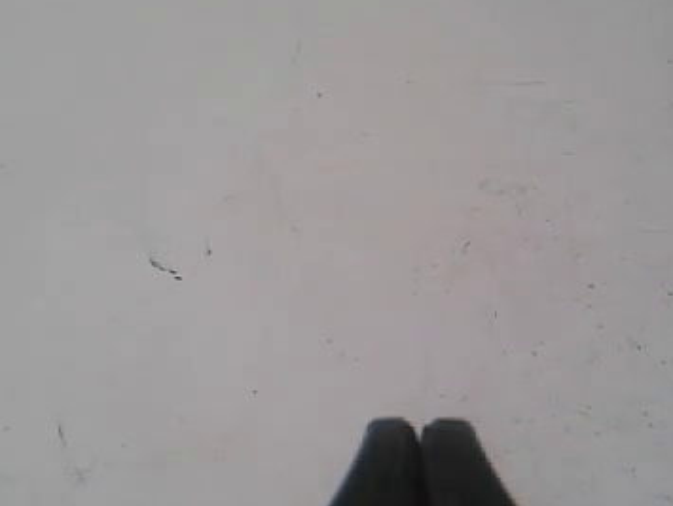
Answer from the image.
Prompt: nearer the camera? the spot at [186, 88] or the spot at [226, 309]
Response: the spot at [226, 309]

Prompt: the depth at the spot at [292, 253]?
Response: 12.0 inches

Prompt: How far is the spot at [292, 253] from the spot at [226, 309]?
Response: 1.3 inches

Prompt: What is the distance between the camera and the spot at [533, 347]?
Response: 11.3 inches

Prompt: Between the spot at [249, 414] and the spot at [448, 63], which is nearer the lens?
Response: the spot at [249, 414]

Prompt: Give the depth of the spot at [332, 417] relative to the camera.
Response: 10.2 inches

